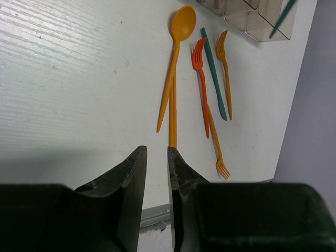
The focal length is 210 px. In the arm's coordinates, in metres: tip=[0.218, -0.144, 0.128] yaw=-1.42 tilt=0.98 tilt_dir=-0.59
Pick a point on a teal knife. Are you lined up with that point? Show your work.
Teal knife: pixel (214, 78)
Spot straight below the gripper: (86, 126)
Error right in the picture ≈ 0.231 m
Error up in the picture ≈ 0.051 m
Picture right, in the arm's axes = (cos(yaw), sin(yaw)) = (cos(-1.42), sin(-1.42)) = (0.150, -0.989)
Picture up, in the arm's axes = (-sin(yaw), cos(yaw)) = (0.989, 0.150)
Move = error right × picture right + error up × picture up = 0.231 × (0.150, -0.989) + 0.051 × (0.989, 0.150) = (0.085, -0.221) m
Target = tip + move = (0.218, -0.144) + (0.085, -0.221) = (0.303, -0.365) m
Distance to move = √(0.085² + (-0.221)²) = 0.237 m
Lined up (within 0.02 m)? 0.237 ≥ 0.02, so no
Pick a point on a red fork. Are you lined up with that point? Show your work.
Red fork: pixel (201, 84)
Spot straight below the gripper: (86, 126)
Error right in the picture ≈ 0.194 m
Error up in the picture ≈ 0.042 m
Picture right, in the arm's axes = (cos(yaw), sin(yaw)) = (cos(-1.42), sin(-1.42)) = (0.150, -0.989)
Picture up, in the arm's axes = (-sin(yaw), cos(yaw)) = (0.989, 0.150)
Move = error right × picture right + error up × picture up = 0.194 × (0.150, -0.989) + 0.042 × (0.989, 0.150) = (0.071, -0.186) m
Target = tip + move = (0.218, -0.144) + (0.071, -0.186) = (0.289, -0.330) m
Distance to move = √(0.071² + (-0.186)²) = 0.199 m
Lined up (within 0.02 m)? 0.199 ≥ 0.02, so no
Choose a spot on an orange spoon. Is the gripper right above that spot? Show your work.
Orange spoon: pixel (176, 57)
Spot straight below the gripper: (86, 126)
Error right in the picture ≈ 0.129 m
Error up in the picture ≈ 0.081 m
Picture right, in the arm's axes = (cos(yaw), sin(yaw)) = (cos(-1.42), sin(-1.42)) = (0.150, -0.989)
Picture up, in the arm's axes = (-sin(yaw), cos(yaw)) = (0.989, 0.150)
Move = error right × picture right + error up × picture up = 0.129 × (0.150, -0.989) + 0.081 × (0.989, 0.150) = (0.099, -0.115) m
Target = tip + move = (0.218, -0.144) + (0.099, -0.115) = (0.317, -0.259) m
Distance to move = √(0.099² + (-0.115)²) = 0.152 m
Lined up (within 0.02 m)? 0.152 ≥ 0.02, so no
